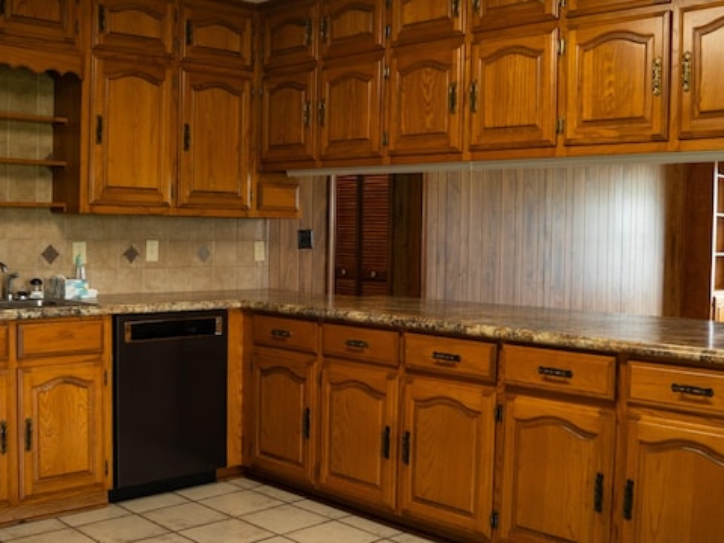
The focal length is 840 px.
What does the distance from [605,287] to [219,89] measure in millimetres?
3276

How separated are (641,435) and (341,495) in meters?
1.45

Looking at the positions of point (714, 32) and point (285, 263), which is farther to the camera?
point (285, 263)

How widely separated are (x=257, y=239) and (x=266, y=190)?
45cm

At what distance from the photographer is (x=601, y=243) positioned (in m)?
6.11

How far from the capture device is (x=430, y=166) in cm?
374

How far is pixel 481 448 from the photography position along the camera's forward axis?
10.2ft

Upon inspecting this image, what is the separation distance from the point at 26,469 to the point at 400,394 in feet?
5.12

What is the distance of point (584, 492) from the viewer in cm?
284

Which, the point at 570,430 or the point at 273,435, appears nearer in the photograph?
the point at 570,430

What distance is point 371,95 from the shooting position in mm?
3903

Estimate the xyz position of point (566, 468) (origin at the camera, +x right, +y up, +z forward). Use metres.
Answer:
(0.70, -0.67, 2.88)

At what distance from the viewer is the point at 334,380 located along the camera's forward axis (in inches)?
144

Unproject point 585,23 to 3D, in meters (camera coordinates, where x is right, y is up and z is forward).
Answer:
(0.84, 0.93, 3.18)

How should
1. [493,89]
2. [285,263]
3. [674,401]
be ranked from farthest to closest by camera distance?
[285,263] > [493,89] > [674,401]

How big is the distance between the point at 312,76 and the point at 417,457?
1.97 metres

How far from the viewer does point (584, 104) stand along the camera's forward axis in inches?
126

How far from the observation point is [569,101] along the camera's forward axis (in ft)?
10.6

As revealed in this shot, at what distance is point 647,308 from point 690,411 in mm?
4300

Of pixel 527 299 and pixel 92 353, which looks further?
pixel 527 299

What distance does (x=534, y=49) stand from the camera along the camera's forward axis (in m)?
3.31

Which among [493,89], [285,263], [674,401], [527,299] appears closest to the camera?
[674,401]

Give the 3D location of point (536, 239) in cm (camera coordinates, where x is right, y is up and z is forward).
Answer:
(122, 23, 590)
